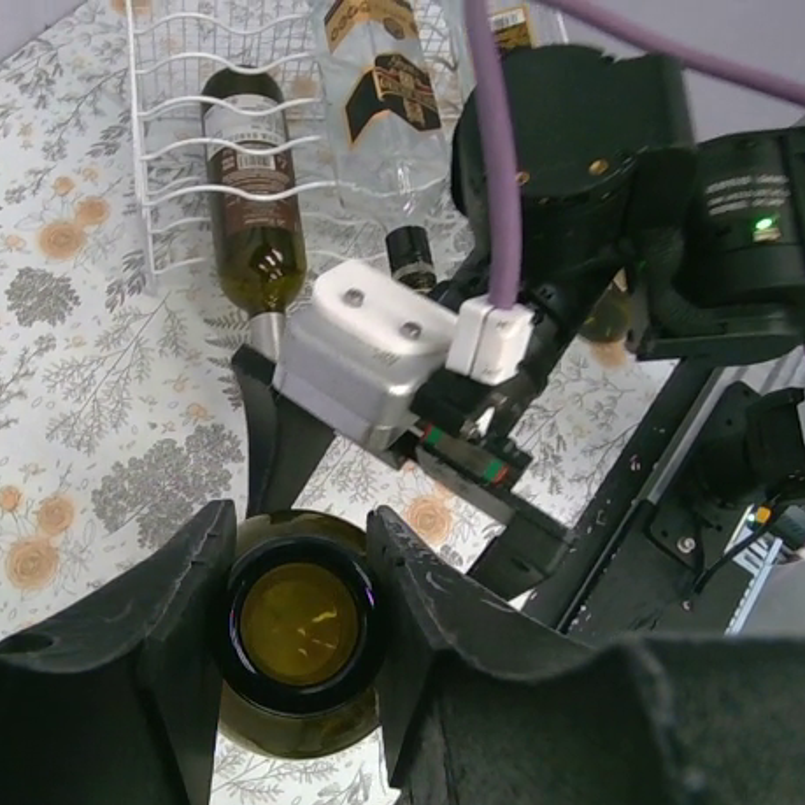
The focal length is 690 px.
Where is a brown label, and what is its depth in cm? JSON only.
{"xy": [393, 86], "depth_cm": 46.4}
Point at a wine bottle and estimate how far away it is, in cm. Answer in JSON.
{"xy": [299, 635], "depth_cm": 10.6}
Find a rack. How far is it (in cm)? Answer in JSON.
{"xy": [183, 39], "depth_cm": 70.5}
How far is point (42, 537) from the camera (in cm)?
54.1
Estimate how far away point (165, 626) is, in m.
0.08
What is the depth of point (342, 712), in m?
0.11
